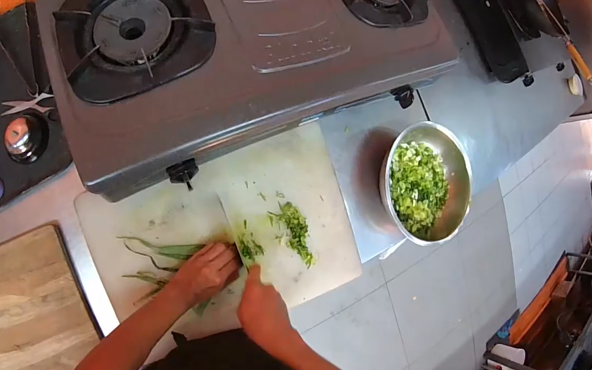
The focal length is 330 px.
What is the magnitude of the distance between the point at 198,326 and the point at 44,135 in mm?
440

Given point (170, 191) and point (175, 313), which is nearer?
point (175, 313)

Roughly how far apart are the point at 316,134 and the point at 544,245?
2.796m

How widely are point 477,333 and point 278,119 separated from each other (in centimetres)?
233.9

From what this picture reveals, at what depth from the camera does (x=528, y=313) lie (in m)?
2.201

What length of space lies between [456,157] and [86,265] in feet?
2.619

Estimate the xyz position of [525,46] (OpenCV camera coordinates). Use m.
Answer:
(0.729, -0.457, 0.786)

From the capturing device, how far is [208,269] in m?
0.482

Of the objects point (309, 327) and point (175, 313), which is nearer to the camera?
point (175, 313)

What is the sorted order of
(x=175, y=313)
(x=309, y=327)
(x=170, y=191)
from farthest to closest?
(x=309, y=327) → (x=170, y=191) → (x=175, y=313)

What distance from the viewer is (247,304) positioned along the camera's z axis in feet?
1.482

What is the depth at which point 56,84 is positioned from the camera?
336 millimetres

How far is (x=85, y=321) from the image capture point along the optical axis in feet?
1.466

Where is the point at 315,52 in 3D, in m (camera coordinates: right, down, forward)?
(0.032, -0.202, 0.472)

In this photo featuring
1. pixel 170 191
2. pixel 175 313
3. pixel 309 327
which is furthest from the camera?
pixel 309 327

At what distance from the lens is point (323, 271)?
1.997 feet

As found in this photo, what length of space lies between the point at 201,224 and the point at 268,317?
20.1cm

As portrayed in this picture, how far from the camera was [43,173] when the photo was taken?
0.456 meters

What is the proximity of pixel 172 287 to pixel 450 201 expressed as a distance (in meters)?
0.627

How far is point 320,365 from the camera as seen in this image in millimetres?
392

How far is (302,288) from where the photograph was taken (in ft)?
1.965

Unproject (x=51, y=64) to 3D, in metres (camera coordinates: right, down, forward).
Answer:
(-0.324, -0.176, 0.333)
